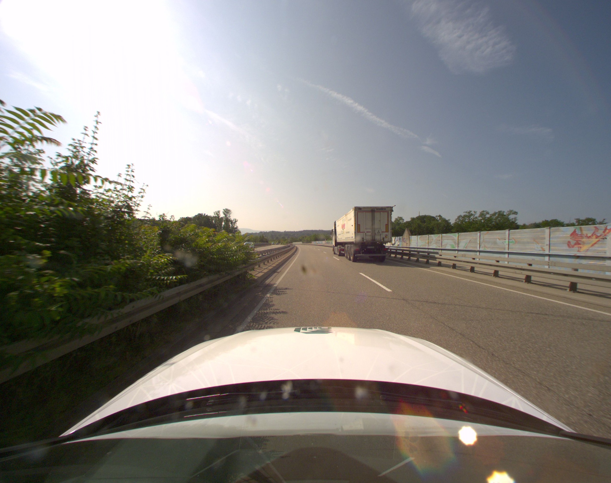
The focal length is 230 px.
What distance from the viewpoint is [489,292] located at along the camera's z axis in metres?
6.69

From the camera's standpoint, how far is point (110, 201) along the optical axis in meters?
3.12

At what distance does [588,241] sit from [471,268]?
4.34m

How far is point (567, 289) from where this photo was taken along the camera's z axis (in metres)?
6.53

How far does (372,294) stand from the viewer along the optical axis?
6.54m

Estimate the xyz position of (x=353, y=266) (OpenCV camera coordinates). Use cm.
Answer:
(259, 156, 1357)

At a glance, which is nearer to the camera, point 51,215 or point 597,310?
point 51,215

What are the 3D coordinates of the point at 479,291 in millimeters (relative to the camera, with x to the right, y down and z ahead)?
(5017, 1495, 6749)

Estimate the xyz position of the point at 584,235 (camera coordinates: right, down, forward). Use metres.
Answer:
(10.37, -0.18, 8.63)

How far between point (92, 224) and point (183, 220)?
2.32 meters

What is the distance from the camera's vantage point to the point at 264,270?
450 inches

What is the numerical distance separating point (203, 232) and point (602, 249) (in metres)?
13.4

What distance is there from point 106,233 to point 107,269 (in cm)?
75

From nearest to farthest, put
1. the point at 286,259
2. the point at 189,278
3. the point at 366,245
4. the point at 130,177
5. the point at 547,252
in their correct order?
the point at 130,177
the point at 189,278
the point at 547,252
the point at 366,245
the point at 286,259

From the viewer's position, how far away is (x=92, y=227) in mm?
2691

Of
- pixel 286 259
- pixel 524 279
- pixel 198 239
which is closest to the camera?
pixel 198 239

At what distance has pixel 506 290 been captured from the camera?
22.1 feet

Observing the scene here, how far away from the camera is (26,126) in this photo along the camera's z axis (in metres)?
1.69

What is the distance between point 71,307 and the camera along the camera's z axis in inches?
84.4

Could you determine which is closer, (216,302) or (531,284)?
(216,302)

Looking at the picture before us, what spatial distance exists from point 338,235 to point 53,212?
22444mm

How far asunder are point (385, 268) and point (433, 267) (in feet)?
8.43

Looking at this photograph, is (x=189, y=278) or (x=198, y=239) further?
(x=198, y=239)
